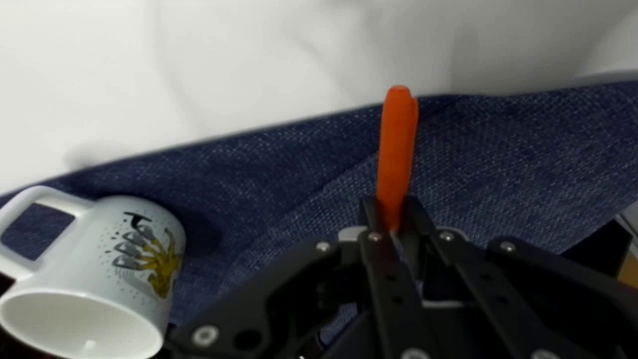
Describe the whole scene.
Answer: A white mug with a printed design lies on its side on dark blue, denim-like fabric, next to a plain white surface. A black gripper reaches in from the bottom of the view, with a slim orange object at its fingers. Part of the background at the right edge is dark.
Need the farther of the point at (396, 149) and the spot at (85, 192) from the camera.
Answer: The spot at (85, 192) is further away.
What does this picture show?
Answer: It shows a black gripper with an orange stick-like object at its fingertips, above dark blue fabric with a white mug nearby.
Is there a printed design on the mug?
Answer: Yes, the mug has a printed design on its side.
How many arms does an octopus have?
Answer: An octopus has eight arms.
